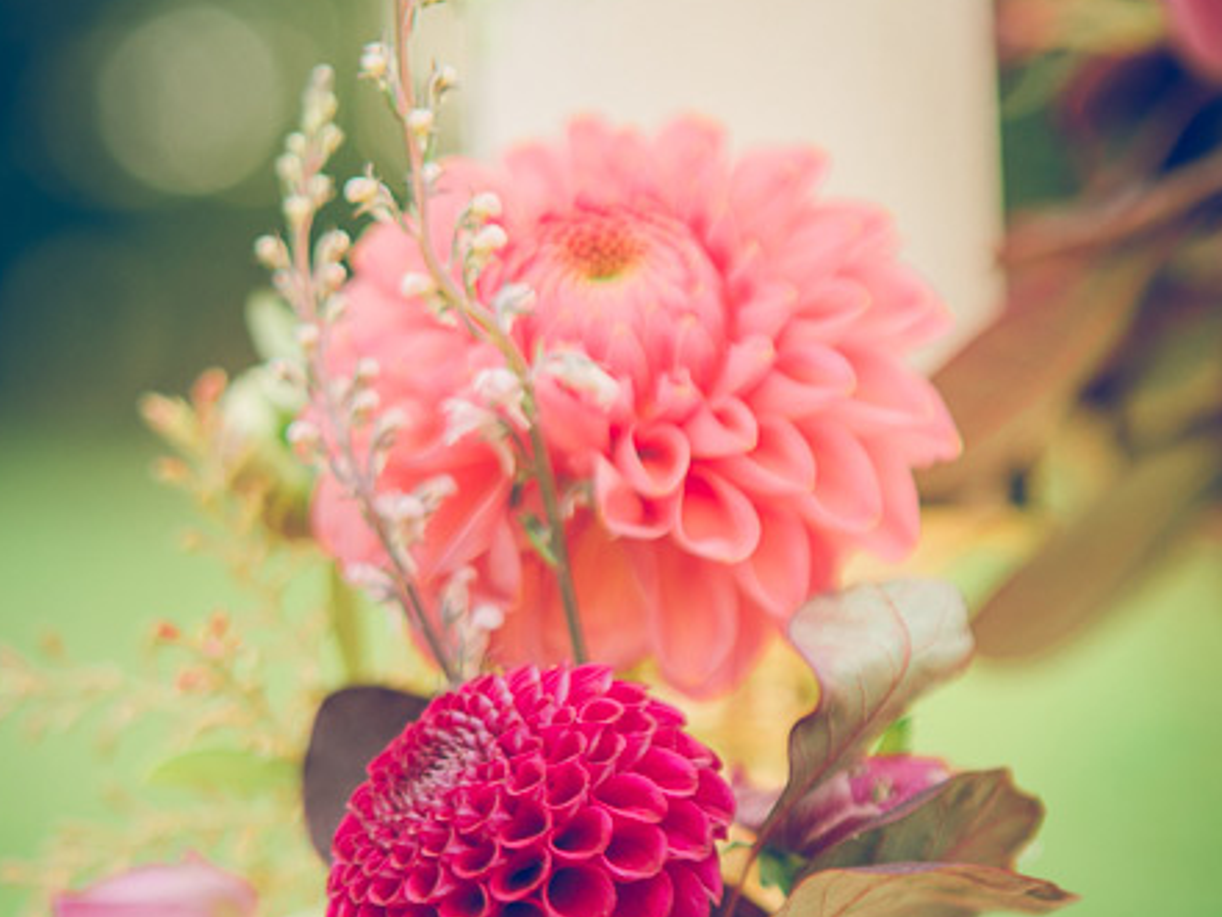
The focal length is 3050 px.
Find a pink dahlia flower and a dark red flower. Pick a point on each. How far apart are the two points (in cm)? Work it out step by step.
Pink dahlia flower: pixel (663, 392), depth ≈ 36.8 cm
Dark red flower: pixel (525, 865), depth ≈ 34.2 cm
Offset across the image ≈ 5.9 cm
Depth offset = 36.8 - 34.2 = 2.6 cm
Straight-line distance = sqrt(offset across the image^2 + depth offset^2) = sqrt(5.9^2 + 2.6^2) = 6.4 cm
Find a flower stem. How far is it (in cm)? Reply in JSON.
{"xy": [422, 126], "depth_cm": 35.5}
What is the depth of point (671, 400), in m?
0.368
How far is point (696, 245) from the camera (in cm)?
37.9
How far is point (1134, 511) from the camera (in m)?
0.560
